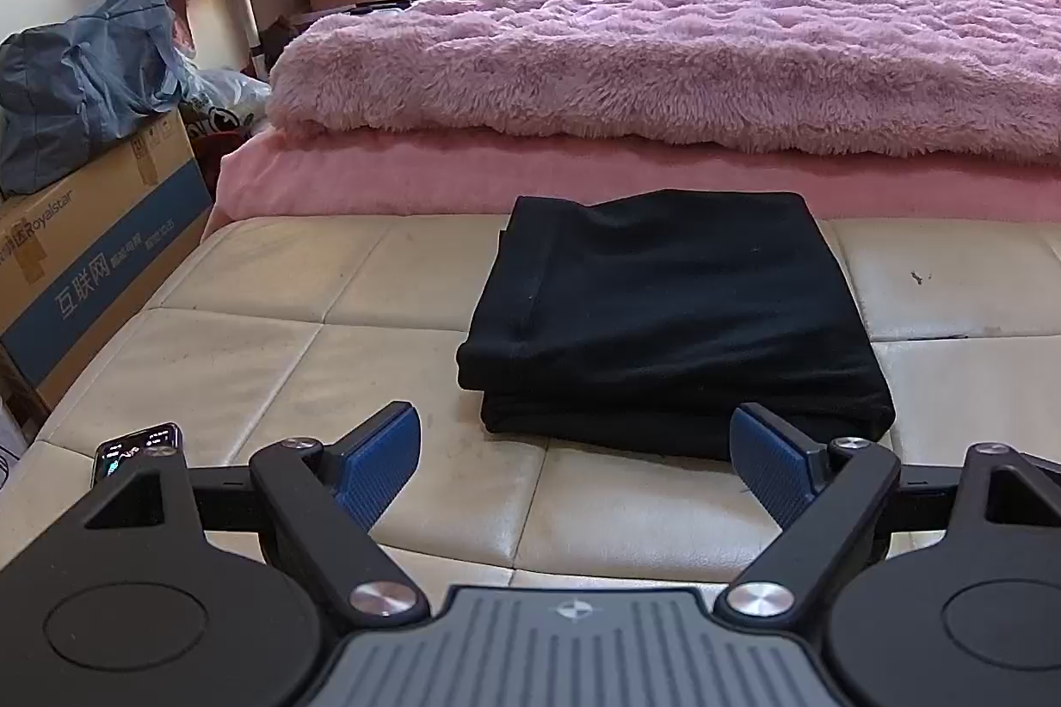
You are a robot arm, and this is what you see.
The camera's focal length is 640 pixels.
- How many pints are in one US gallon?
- Eight pints
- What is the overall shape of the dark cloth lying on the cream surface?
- Roughly rectangular
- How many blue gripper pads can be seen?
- Two
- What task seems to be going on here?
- A gripper seems to be folding or handling a black garment.
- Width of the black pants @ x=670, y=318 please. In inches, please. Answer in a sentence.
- The black pants @ x=670, y=318 has a width of 9.6 inches.
